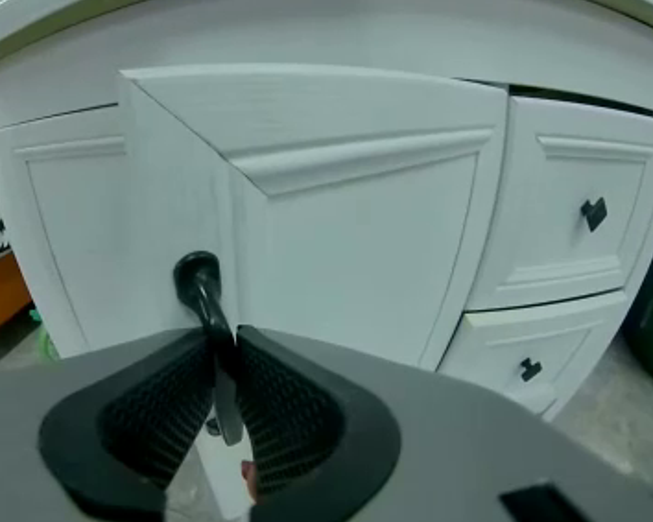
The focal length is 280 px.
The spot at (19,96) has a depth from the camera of 15.1 centimeters.
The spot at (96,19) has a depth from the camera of 13.3 centimeters.
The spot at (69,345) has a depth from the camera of 37.0 centimeters.
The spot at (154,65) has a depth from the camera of 17.0 centimeters.
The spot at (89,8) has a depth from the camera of 11.5 centimeters.
